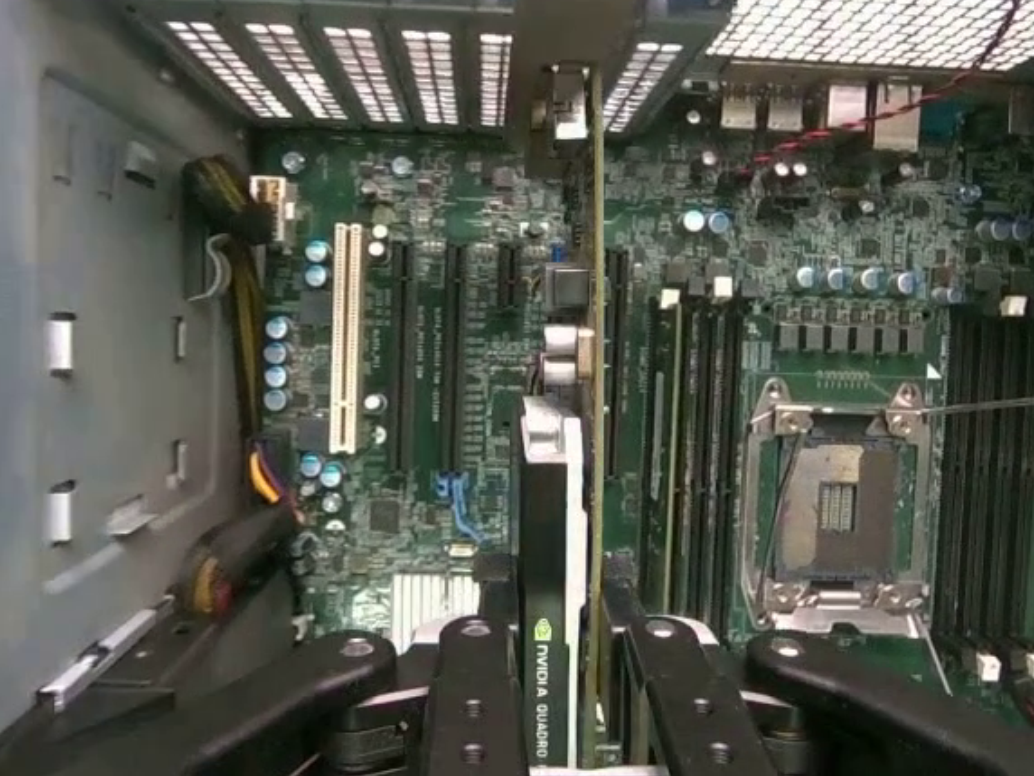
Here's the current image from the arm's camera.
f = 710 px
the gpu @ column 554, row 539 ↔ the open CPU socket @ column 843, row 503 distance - 20.5 centimeters
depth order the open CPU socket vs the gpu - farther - the open CPU socket
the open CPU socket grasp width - 7.8 centimeters
